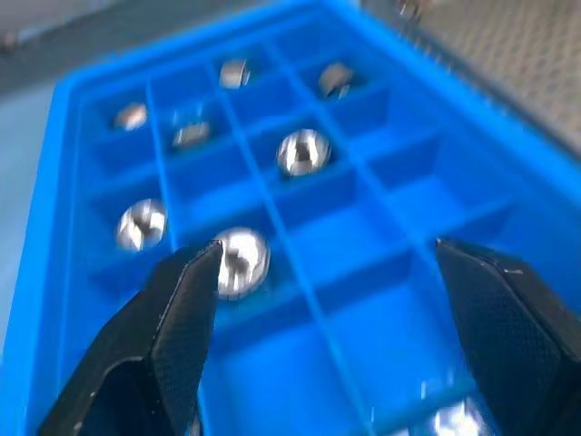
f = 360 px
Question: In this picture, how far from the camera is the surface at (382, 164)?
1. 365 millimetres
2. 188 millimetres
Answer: 2

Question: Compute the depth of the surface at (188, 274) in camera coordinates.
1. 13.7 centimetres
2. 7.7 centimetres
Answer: 2

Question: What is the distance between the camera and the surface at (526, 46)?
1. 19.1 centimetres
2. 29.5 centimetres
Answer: 2

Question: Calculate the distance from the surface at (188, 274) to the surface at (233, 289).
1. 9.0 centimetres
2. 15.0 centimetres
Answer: 1

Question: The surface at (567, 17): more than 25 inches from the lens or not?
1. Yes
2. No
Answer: 2

